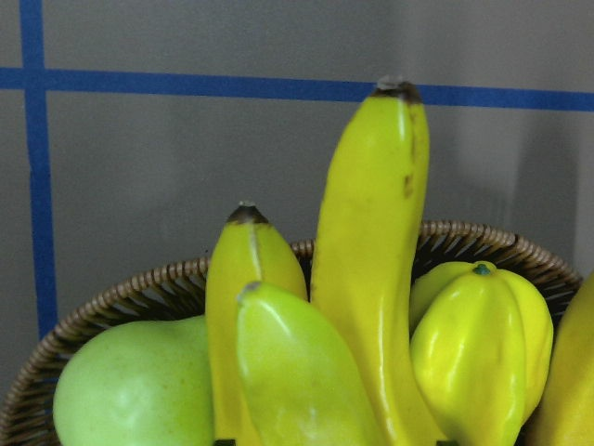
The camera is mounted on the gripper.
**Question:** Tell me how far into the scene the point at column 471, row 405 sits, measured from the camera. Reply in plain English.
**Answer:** In camera coordinates, the point at column 471, row 405 has a depth of 7.0 inches.

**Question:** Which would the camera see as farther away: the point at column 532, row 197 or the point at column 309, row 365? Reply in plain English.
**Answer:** Of the point at column 532, row 197 and the point at column 309, row 365, the one with the larger depth is the point at column 532, row 197.

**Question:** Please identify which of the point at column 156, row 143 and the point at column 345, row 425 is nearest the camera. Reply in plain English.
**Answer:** In this photo, of the point at column 156, row 143 and the point at column 345, row 425, the one closer to the camera is the point at column 345, row 425.

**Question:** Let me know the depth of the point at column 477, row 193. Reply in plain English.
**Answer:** From where the picture was taken, the point at column 477, row 193 is about 9.2 inches away.

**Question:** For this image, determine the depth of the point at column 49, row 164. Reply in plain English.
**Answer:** The point at column 49, row 164 appears at a camera distance of 8.3 inches.

